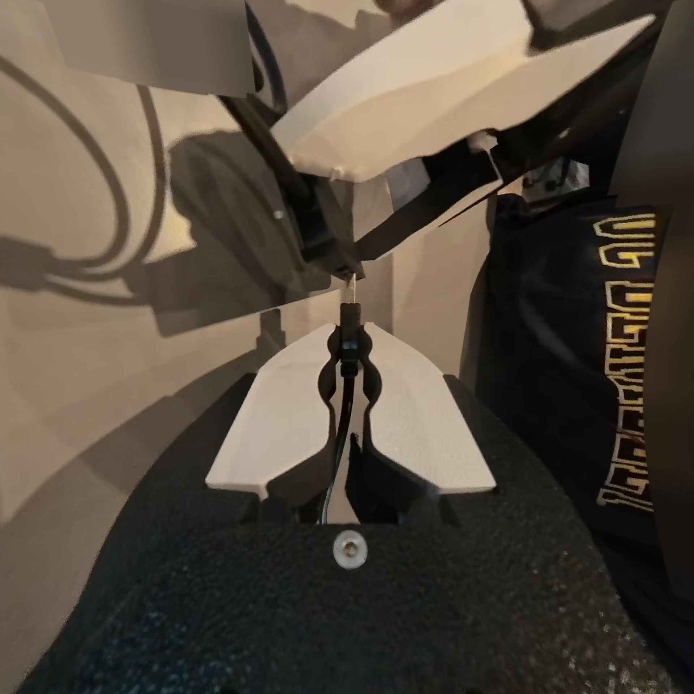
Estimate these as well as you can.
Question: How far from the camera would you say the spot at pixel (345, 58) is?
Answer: Roughly 6.9 inches

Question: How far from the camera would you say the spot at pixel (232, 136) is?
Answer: Roughly 5.6 inches

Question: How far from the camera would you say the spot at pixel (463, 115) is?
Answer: Roughly 2.7 inches

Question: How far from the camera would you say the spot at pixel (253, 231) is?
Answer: Roughly 6.0 inches

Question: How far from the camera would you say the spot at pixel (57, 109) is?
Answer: Roughly 4.1 inches

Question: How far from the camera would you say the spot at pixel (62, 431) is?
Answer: Roughly 4.5 inches

